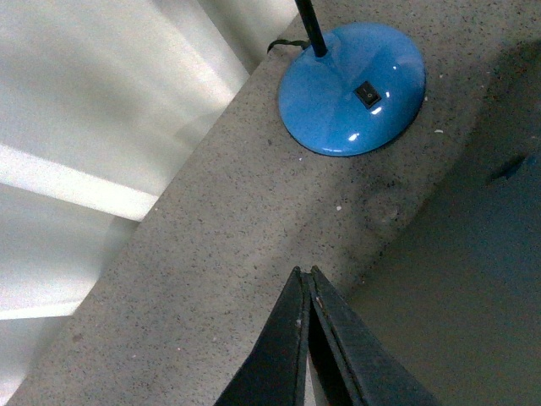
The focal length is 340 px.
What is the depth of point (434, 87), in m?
0.298
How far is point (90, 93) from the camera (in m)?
0.289
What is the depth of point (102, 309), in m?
0.378
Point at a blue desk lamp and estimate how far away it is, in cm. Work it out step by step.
Position in the image: (352, 90)
Edge pixels: (287, 71), (423, 97)
Span in pixels = sqrt((423 - 287)^2 + (97 - 71)^2) = 138 px
Actual span: about 13.4 cm
Depth = focal length * actual span / span in pixels = 340 * 13.4 / 138 = 33.0 cm
